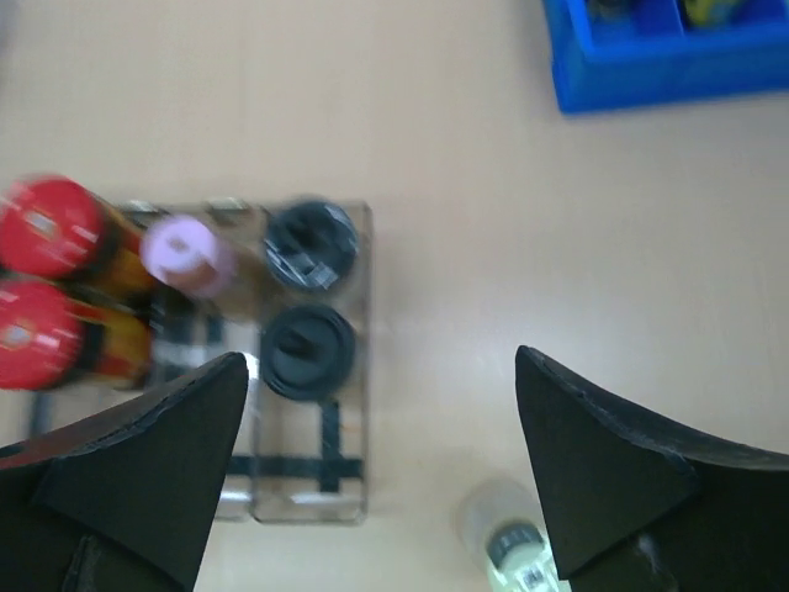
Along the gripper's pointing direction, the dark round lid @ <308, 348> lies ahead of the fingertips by 85 millimetres.
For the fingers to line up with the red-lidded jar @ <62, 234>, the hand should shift 196 millimetres to the left.
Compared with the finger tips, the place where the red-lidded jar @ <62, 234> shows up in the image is higher.
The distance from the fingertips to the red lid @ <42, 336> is 238 millimetres.
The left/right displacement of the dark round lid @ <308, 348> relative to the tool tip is 47 millimetres to the left.
